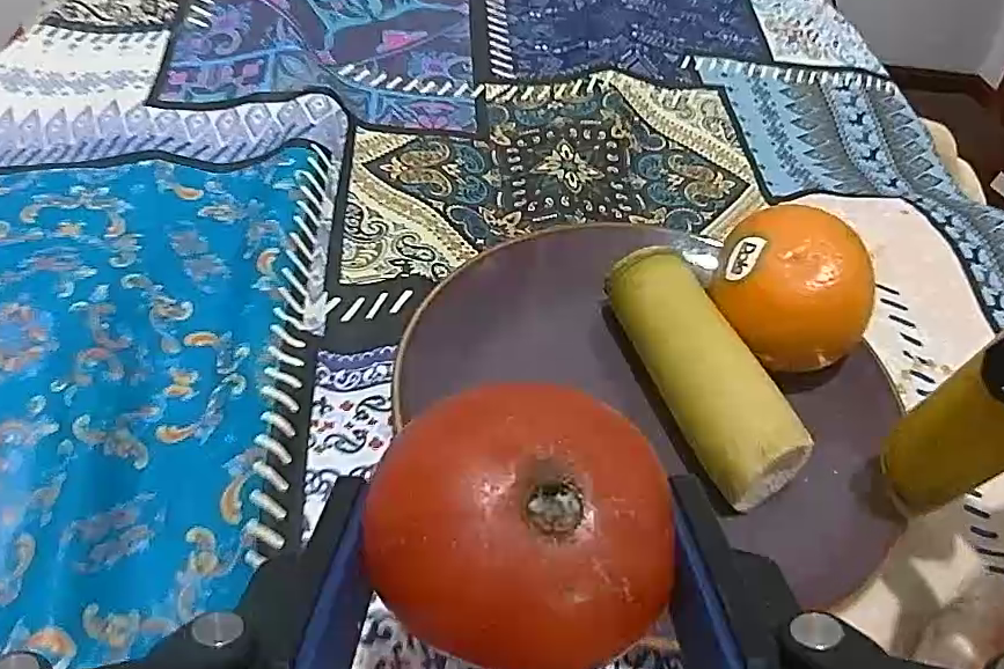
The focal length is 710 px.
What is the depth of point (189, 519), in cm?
20.9
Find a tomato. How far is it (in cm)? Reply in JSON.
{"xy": [515, 508], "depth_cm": 9.5}
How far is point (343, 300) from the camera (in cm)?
28.8
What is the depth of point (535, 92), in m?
0.42
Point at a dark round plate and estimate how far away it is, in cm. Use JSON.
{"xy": [521, 315], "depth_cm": 28.1}
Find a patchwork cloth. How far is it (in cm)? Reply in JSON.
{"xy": [78, 357], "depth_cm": 22.3}
